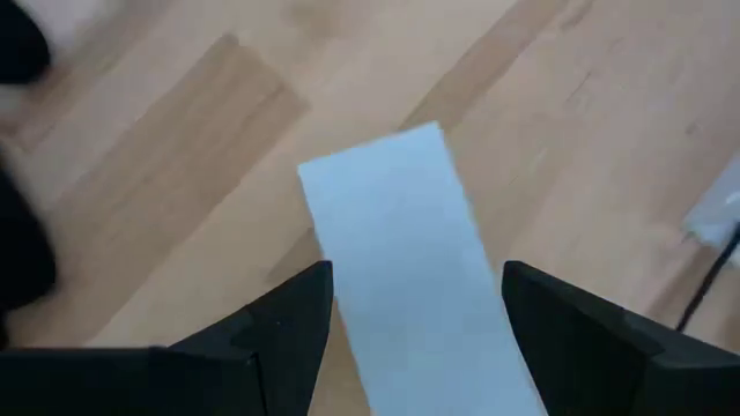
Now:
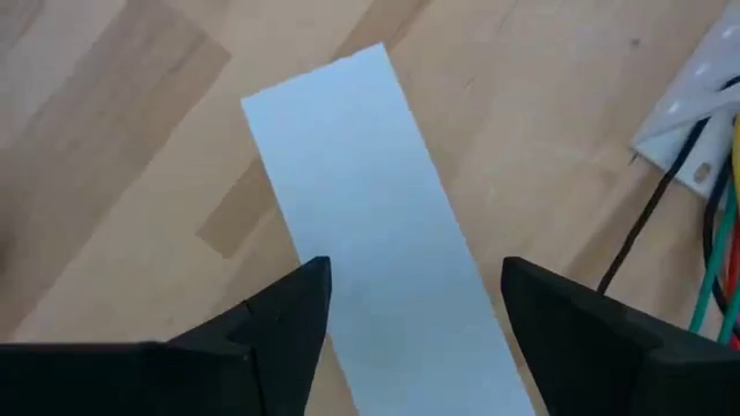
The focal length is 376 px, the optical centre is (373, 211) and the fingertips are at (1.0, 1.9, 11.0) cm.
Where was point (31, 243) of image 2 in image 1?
[93, 278]
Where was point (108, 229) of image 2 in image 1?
[169, 271]
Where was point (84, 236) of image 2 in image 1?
[146, 275]
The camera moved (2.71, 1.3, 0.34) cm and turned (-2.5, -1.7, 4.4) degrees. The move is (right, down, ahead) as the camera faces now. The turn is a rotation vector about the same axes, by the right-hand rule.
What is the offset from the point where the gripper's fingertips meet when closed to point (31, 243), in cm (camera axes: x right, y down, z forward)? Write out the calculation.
In image 1: (93, 278)
Lens distortion: small
Without the rotation = (93, 278) rotated by (2.5, 1.7, -4.4) degrees = (117, 280)
Disparity in x = 117 - 31 = 86 px
Pixels from centre = 117 - 373 = -256 px
Depth = (focal length * move right - pixels from centre * move ahead) / disparity = (376 * 2.71 - (-256) * 0.34) / 86 = (1018.96 - (-87.04)) / 86 = 1106 / 86 = 12.9 cm
Right of the camera ~ -11.9 cm
Down from the camera ~ 1.1 cm
Offset = (right, down, depth) - fingertips = (-11.9, 1.1, 12.9) - (1.0, 1.9, 11.0) = (-12.9, -0.8, 1.9) cm
Between the fingers? no
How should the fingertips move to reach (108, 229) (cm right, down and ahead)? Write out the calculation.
In image 1: (169, 271)
Lens distortion: small
Without the rotation = (169, 271) rotated by (2.5, 1.7, -4.4) degrees = (189, 268)
Disparity in x = 189 - 108 = 81 px
Pixels from centre = 189 - 373 = -184 px
Depth = (focal length * move right - pixels from centre * move ahead) / disparity = (376 * 2.71 - (-184) * 0.34) / 81 = (1018.96 - (-62.56)) / 81 = 1081.52 / 81 = 13.4 cm
Right of the camera = (x - centre x) * depth / focal length = (108 - 373) * 13.4 / 376 = -9.4 cm
Down from the camera = (y - centre y) * depth / focal length = (229 - 211) * 13.4 / 376 = 0.6 cm
Offset = (right, down, depth) - fingertips = (-9.4, 0.6, 13.4) - (1.0, 1.9, 11.0) = (-10.4, -1.3, 2.4) cm
Between the fingers? no
